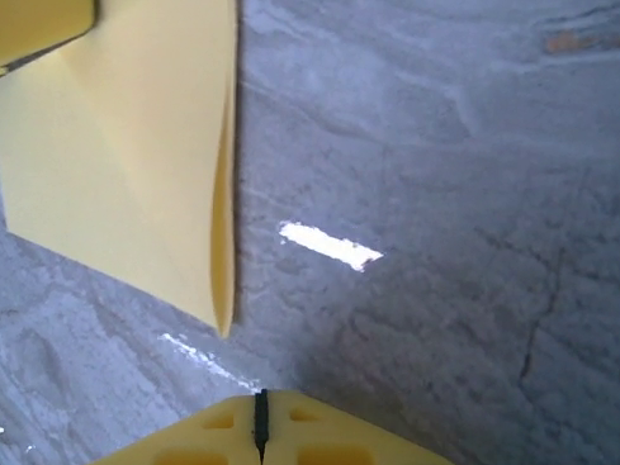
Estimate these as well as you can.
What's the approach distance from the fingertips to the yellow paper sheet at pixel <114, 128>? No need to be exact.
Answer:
0.04 metres
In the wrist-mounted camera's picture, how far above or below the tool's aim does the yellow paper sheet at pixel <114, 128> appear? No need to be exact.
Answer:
up by 0.05 metres
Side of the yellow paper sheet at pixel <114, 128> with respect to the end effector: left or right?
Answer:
left
